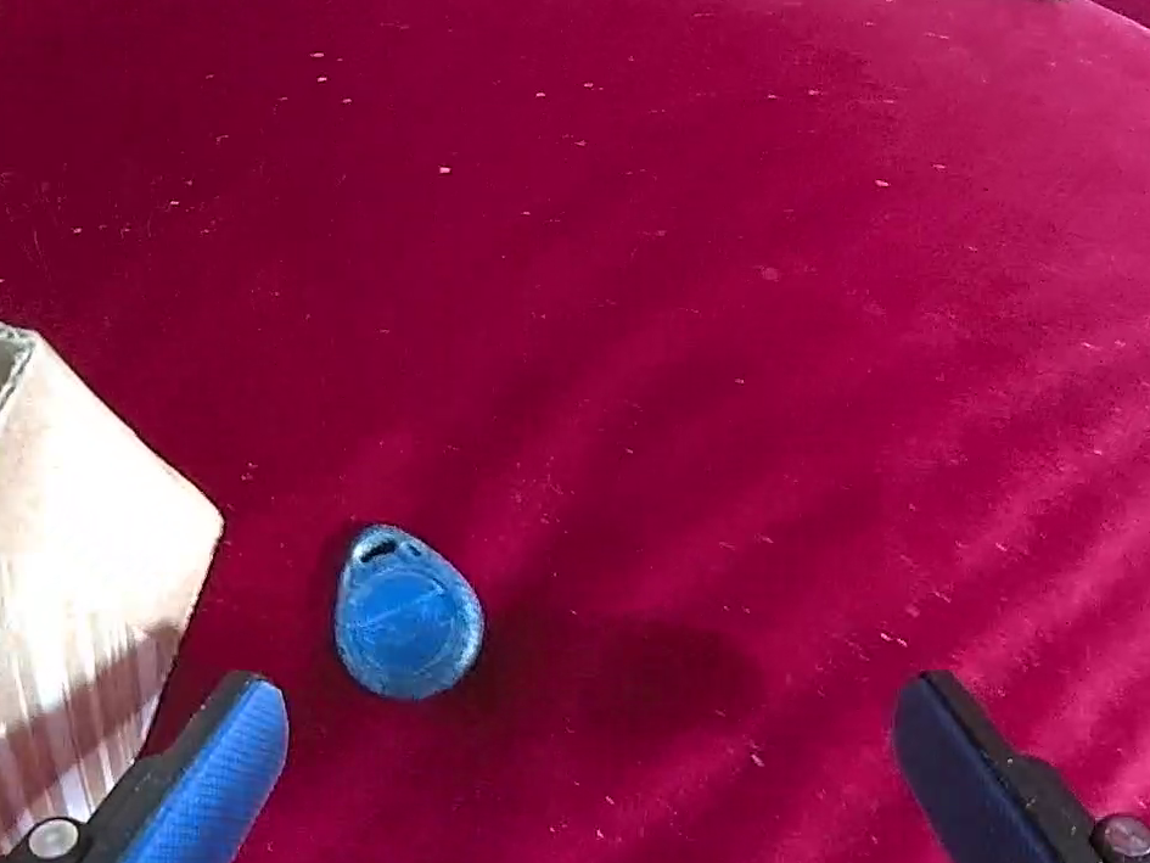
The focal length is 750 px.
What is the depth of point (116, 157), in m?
0.177
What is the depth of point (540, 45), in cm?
18.9
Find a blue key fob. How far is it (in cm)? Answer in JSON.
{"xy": [409, 620], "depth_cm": 12.8}
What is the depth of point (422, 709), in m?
0.126
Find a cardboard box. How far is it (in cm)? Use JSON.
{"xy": [63, 560], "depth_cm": 9.1}
